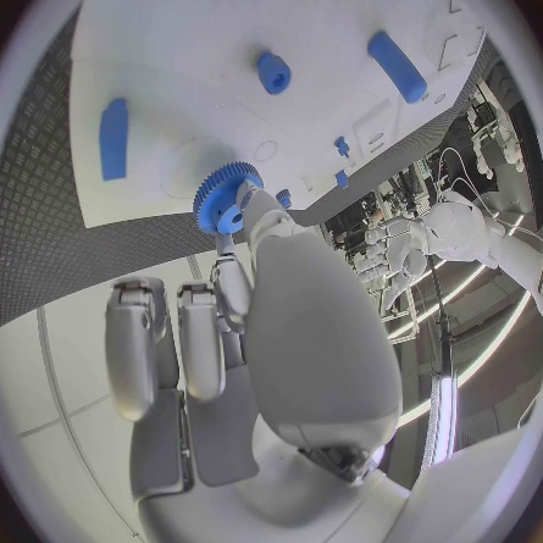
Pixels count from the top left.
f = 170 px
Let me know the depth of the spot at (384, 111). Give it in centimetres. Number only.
13.0
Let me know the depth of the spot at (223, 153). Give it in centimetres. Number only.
10.6
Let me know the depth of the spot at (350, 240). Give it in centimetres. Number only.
178.9
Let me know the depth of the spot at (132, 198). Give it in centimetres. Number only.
8.8
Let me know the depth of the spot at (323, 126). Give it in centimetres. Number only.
12.7
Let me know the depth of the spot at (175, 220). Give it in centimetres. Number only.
14.6
